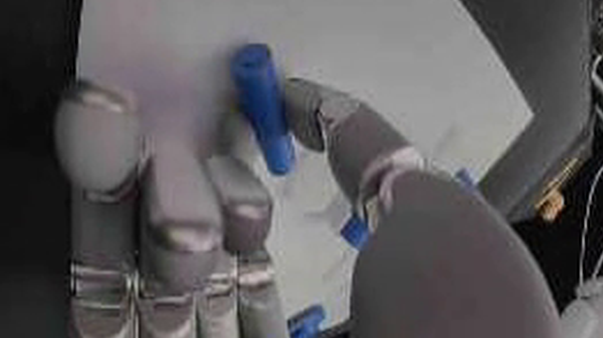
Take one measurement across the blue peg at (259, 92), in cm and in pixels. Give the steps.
Real size ~ 5.2 cm
Edge pixels: (246, 47), (284, 173)
Size in the image = sqrt((284 - 246)**2 + (173 - 47)**2) = 132 px
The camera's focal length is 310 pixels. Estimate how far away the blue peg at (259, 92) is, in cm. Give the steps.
Depth = focal length * real size / size in the image = 310 * 5.2 / 132 = 12.2 cm
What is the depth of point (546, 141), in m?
0.387
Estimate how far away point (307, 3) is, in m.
0.104
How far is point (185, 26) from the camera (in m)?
0.091
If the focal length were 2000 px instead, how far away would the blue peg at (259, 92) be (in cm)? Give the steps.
Depth = focal length * real size / size in the image = 2000 * 5.2 / 132 = 78.8 cm
